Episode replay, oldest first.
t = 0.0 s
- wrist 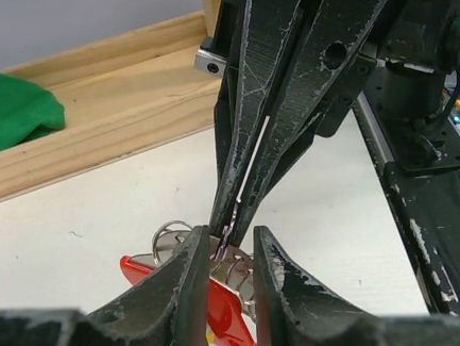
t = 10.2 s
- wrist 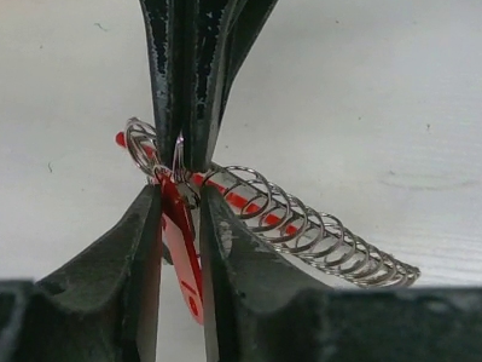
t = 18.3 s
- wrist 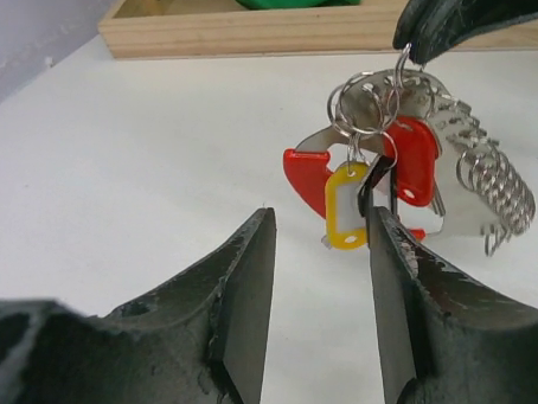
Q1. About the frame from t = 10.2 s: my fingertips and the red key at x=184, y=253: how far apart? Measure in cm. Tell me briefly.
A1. About 1.8 centimetres.

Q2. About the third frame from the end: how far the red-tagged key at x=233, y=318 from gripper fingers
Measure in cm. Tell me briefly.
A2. Looks like 3.9 centimetres.

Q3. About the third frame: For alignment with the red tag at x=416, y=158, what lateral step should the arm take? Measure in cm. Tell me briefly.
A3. Looks like 3.6 centimetres to the right.

